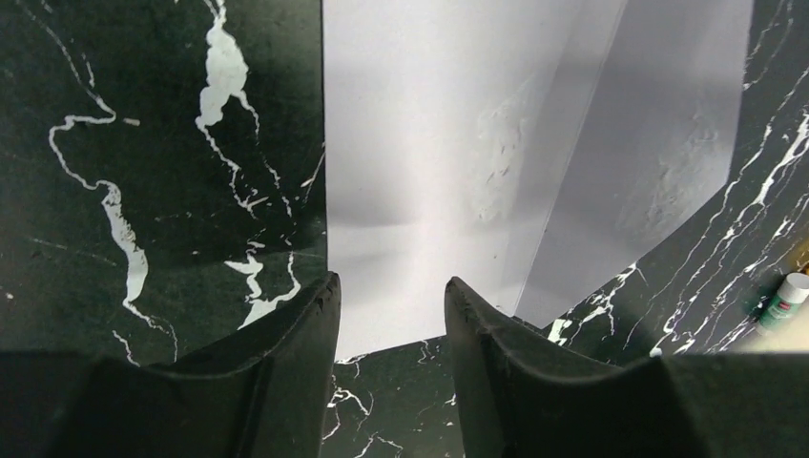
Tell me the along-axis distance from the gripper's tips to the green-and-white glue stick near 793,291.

11.4 centimetres

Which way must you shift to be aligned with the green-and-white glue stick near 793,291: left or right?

right

